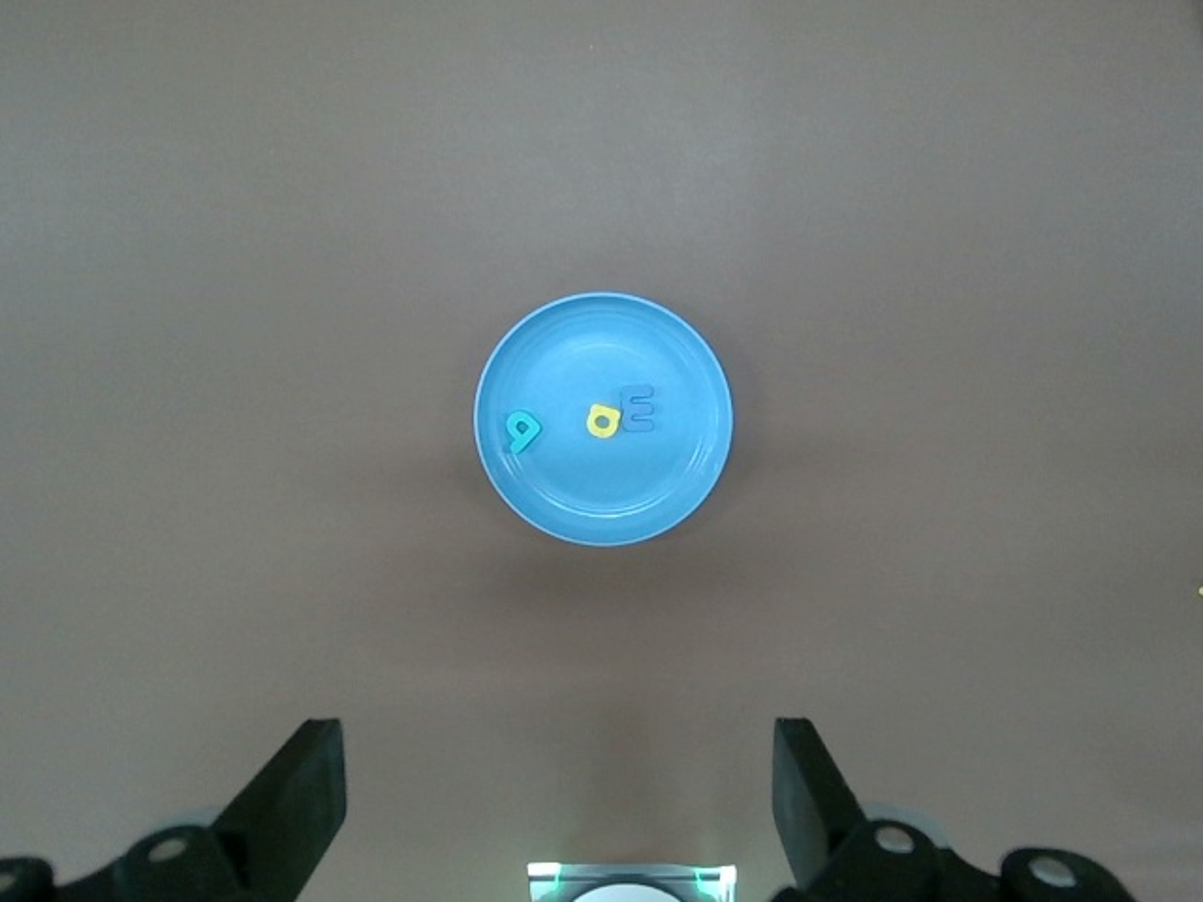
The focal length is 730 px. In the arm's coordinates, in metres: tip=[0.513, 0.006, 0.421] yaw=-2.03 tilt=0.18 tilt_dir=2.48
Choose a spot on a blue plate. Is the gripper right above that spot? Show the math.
Blue plate: pixel (604, 395)
Spot straight below the gripper: (612, 399)
Offset right in the image ~ -0.007 m
Offset up in the image ~ 0.002 m
Image right, in the arm's axes = (cos(yaw), sin(yaw)) = (cos(-2.03), sin(-2.03)) = (-0.443, -0.896)
Image up, in the arm's axes = (-sin(yaw), cos(yaw)) = (0.896, -0.443)
Move = offset right * image right + offset up * image up = -0.007 * (-0.443, -0.896) + 0.002 * (0.896, -0.443) = (0.005, 0.005) m
New position = tip + move = (0.513, 0.006) + (0.005, 0.005) = (0.518, 0.011) m
Distance to move = sqrt(0.005**2 + 0.005**2) = 0.007 m
Lined up (within 0.02 m)? 0.007 < 0.02, so yes
